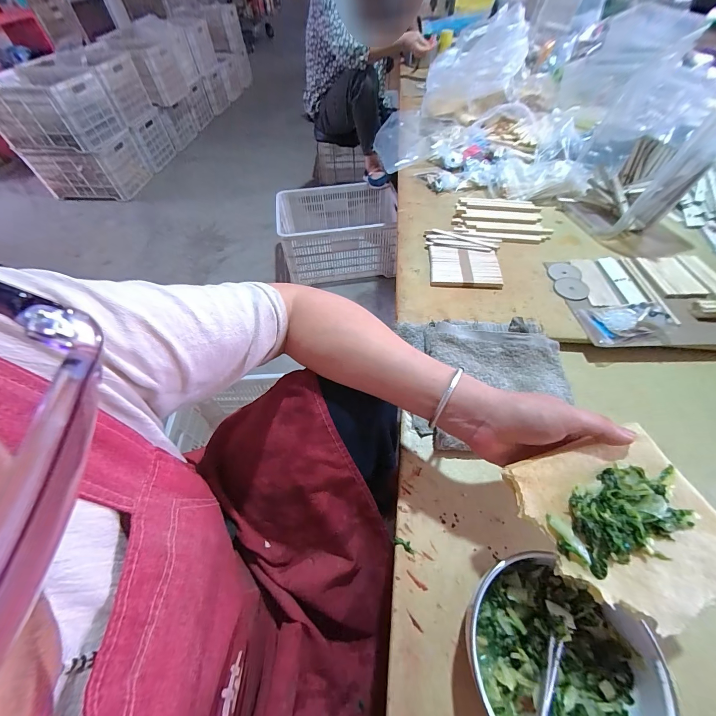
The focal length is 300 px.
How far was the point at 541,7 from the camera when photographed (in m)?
1.314

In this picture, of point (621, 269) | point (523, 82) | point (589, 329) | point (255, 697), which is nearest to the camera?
point (255, 697)

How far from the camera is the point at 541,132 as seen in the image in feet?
2.929

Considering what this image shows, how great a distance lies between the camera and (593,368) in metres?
0.463

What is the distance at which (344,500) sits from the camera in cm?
35.5

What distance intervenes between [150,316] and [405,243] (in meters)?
0.511

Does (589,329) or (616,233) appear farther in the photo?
(616,233)

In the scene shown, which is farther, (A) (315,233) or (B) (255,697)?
(A) (315,233)

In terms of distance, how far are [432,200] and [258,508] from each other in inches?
28.46

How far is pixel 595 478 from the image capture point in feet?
0.848

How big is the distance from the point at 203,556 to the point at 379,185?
174.0cm

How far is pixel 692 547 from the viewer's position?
23.0cm

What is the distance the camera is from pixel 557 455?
0.876ft

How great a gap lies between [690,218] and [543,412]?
76.3 cm

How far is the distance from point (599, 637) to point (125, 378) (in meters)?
0.435

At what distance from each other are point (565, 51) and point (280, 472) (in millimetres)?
1761

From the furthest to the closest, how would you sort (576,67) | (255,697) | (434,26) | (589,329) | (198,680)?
(434,26) > (576,67) > (589,329) > (255,697) > (198,680)

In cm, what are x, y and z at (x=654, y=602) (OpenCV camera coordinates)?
(20.7, 17.0, 21.2)

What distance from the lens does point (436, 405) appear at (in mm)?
289

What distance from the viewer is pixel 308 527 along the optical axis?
14.23 inches

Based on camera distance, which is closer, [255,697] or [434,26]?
[255,697]

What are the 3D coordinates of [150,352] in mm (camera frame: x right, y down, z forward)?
(-145, -4, 213)

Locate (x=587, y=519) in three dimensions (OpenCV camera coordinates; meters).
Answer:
(0.176, 0.124, 0.234)
